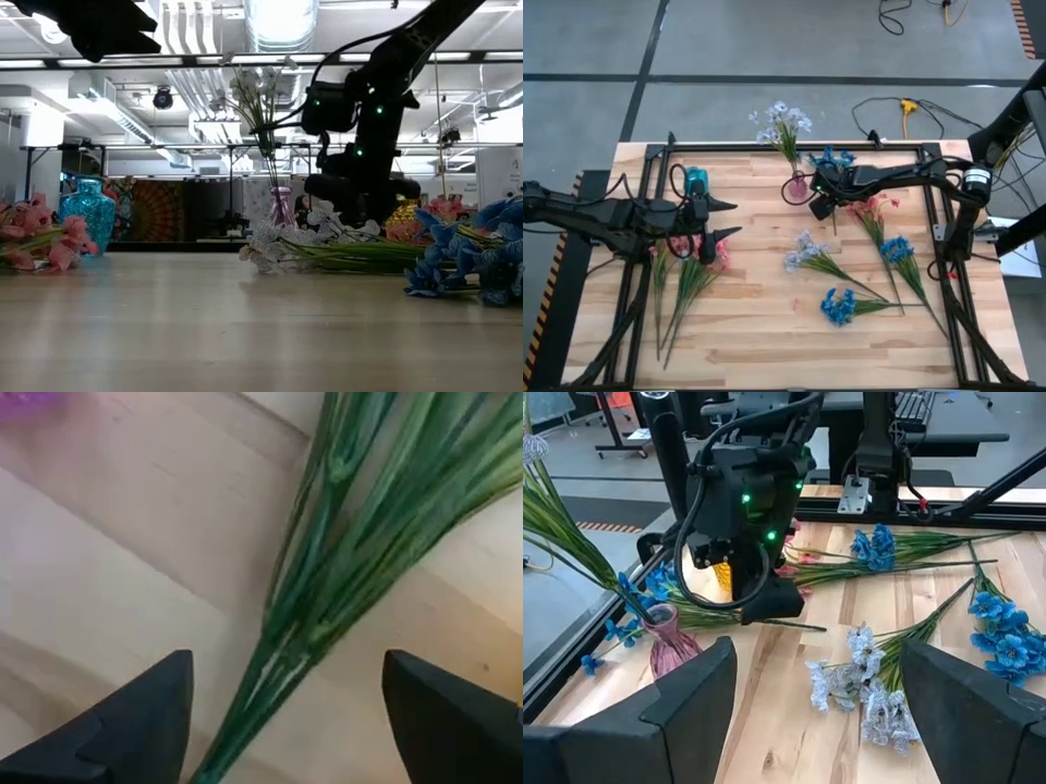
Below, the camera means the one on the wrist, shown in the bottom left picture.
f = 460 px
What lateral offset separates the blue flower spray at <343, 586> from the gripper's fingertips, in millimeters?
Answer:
right by 14 mm
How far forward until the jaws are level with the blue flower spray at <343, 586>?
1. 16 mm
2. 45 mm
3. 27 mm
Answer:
3. 27 mm
